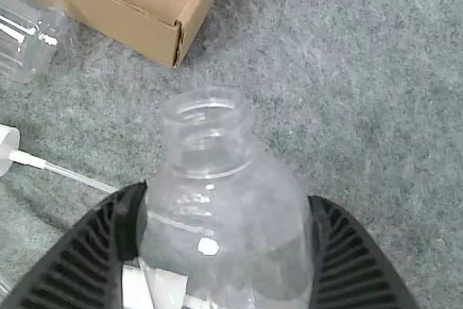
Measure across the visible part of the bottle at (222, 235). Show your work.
True span ≈ 4.5 cm
Opposite edges: (138, 235), (309, 235)
Apparent span = 309 − 138 = 171 px
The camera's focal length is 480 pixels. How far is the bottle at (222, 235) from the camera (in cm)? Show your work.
Depth = focal length × true span ÷ apparent span = 480 × 4.5 ÷ 171 = 12.6 cm
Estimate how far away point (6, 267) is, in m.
0.217
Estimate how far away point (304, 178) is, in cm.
24.5
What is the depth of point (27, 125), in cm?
23.2
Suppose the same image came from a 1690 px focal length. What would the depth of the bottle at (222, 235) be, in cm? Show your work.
Depth = focal length × true span ÷ apparent span = 1690 × 4.5 ÷ 171 = 44.5 cm
